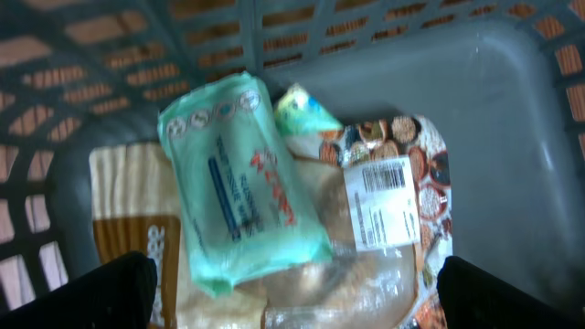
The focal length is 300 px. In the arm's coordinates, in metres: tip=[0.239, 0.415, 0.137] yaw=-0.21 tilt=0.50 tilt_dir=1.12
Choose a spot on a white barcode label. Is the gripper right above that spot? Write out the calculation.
White barcode label: at (378, 181)
Spot straight below the gripper: (278, 236)
Offset right in the picture ≈ 0.058 m
Offset up in the picture ≈ 0.028 m
Picture right, in the arm's axes = (cos(yaw), sin(yaw)) = (cos(-0.21), sin(-0.21)) = (0.978, -0.208)
Picture up, in the arm's axes = (-sin(yaw), cos(yaw)) = (0.208, 0.978)
Move = offset right × picture right + offset up × picture up = 0.058 × (0.978, -0.208) + 0.028 × (0.208, 0.978) = (0.063, 0.015) m
Target = tip + move = (0.239, 0.415) + (0.063, 0.015) = (0.302, 0.430) m
Distance to move = √(0.063² + 0.015²) = 0.065 m
Lined up (within 0.02 m)? 0.065 ≥ 0.02, so no
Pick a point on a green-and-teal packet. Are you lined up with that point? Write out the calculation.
Green-and-teal packet: at (254, 231)
Spot straight below the gripper: (278, 236)
Offset right in the picture ≈ -0.012 m
Offset up in the picture ≈ 0.003 m
Picture right, in the arm's axes = (cos(yaw), sin(yaw)) = (cos(-0.21), sin(-0.21)) = (0.978, -0.208)
Picture up, in the arm's axes = (-sin(yaw), cos(yaw)) = (0.208, 0.978)
Move = offset right × picture right + offset up × picture up = -0.012 × (0.978, -0.208) + 0.003 × (0.208, 0.978) = (-0.011, 0.005) m
Target = tip + move = (0.239, 0.415) + (-0.011, 0.005) = (0.228, 0.420) m
Distance to move = √((-0.011)² + 0.005²) = 0.012 m
Lined up (within 0.02 m)? 0.012 < 0.02, so yes
